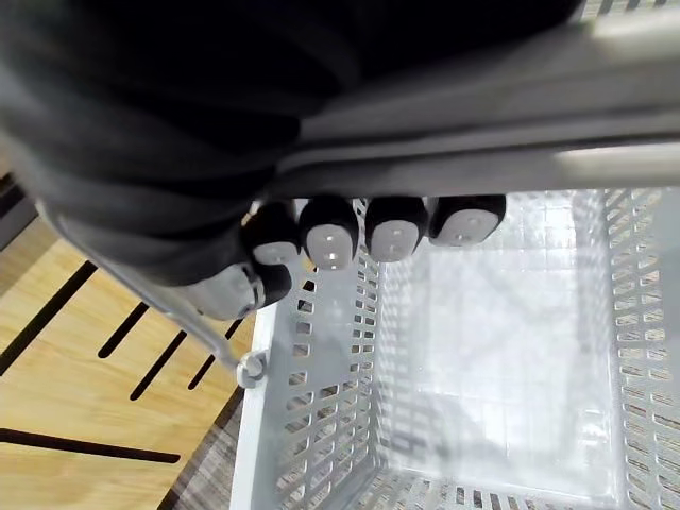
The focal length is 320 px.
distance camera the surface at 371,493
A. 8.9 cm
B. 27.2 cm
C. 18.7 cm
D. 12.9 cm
B
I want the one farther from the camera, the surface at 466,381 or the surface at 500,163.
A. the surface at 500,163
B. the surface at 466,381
B
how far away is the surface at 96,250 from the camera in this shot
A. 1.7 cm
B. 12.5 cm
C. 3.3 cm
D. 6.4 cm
D
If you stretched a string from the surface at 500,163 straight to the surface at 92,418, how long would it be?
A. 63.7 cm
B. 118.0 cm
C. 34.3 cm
A
